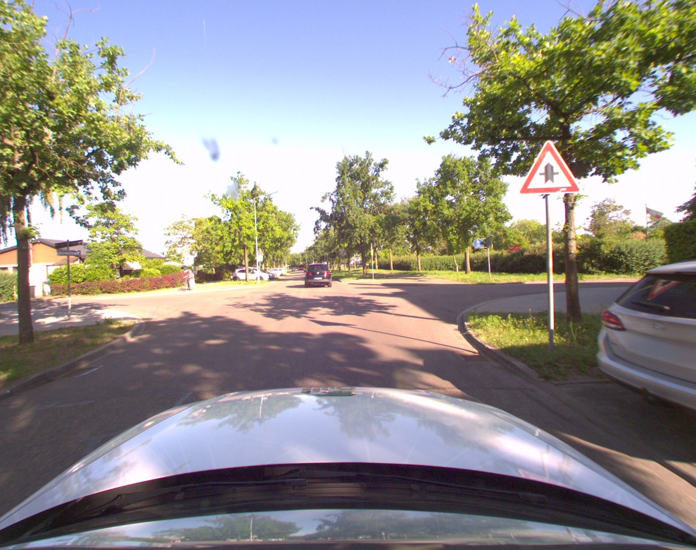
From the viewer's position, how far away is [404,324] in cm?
804

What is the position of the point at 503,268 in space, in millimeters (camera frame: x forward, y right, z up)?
(33246, 14996, 635)

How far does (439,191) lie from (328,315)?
20867 mm

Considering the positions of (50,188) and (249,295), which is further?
(249,295)

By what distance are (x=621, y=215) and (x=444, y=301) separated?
17.0 m

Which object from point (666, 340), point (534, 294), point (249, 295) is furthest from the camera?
point (249, 295)

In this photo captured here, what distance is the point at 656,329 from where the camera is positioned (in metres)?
2.98

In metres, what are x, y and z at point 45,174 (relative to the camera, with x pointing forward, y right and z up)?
(6.80, -6.73, 2.19)

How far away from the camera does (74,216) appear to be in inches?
320

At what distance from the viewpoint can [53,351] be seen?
604 cm

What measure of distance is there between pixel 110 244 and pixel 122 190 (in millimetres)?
21330

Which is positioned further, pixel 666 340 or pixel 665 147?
pixel 665 147

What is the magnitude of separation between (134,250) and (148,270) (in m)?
2.23

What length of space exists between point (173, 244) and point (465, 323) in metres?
44.7

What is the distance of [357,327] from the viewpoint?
766 cm

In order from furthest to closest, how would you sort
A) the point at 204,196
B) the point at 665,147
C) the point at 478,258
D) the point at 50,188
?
the point at 478,258, the point at 204,196, the point at 50,188, the point at 665,147

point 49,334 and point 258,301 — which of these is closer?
point 49,334

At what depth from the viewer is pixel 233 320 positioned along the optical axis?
9.39 metres

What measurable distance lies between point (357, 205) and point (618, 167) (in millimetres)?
25366

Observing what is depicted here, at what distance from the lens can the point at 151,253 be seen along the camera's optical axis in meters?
39.1

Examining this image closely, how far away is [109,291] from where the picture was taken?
78.7 ft

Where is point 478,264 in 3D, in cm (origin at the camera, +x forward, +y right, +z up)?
(4049, 1539, 124)

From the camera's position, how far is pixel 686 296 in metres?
2.88
